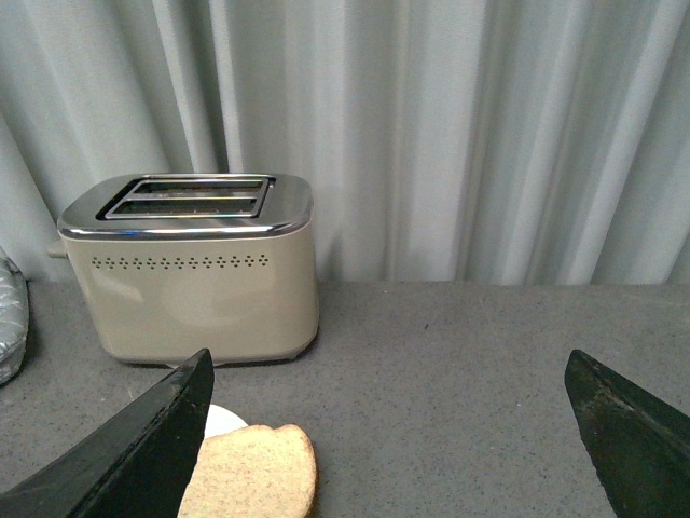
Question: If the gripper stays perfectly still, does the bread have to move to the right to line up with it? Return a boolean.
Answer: true

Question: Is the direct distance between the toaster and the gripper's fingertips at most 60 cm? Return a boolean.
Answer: true

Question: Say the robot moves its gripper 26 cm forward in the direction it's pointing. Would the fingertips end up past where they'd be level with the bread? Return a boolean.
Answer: true

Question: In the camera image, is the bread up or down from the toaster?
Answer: down

